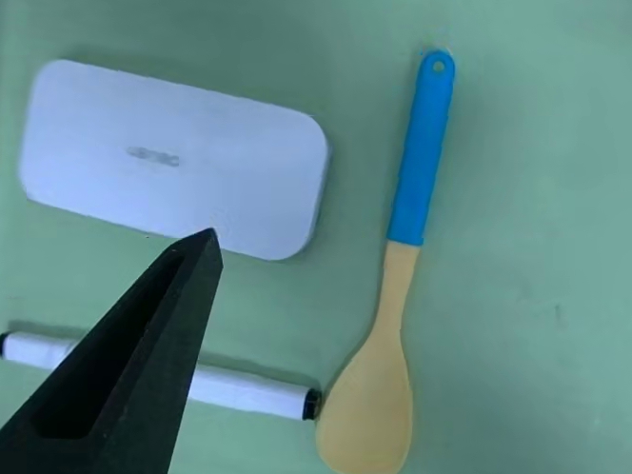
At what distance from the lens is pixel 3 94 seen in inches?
12.28

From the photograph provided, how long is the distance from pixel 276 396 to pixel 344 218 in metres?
0.083

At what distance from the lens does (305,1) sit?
0.273m

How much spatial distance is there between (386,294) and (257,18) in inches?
5.19

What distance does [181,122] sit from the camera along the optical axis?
255mm

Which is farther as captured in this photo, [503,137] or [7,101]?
[7,101]

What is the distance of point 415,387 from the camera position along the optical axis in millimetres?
264

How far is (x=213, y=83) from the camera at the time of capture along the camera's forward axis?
11.20 inches

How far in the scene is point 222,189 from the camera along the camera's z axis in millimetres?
253

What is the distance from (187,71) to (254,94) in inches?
1.28

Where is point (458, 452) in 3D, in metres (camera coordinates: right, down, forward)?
(0.062, 0.095, 0.259)

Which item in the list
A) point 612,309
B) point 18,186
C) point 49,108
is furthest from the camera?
point 18,186

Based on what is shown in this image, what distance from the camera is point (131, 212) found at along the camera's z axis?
0.264 metres

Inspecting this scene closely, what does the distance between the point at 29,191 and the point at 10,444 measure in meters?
0.228

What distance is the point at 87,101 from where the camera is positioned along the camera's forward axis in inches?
10.52

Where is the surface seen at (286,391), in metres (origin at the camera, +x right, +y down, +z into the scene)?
(-0.013, 0.068, 0.271)

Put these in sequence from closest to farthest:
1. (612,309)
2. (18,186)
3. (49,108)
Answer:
(612,309) → (49,108) → (18,186)

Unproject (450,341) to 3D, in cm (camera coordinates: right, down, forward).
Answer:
(5.8, 4.5, 25.9)

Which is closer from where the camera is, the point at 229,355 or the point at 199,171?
the point at 199,171

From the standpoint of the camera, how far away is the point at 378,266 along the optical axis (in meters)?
0.267

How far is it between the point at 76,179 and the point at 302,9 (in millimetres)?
118

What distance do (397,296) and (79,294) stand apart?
151mm

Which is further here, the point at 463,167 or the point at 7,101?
the point at 7,101
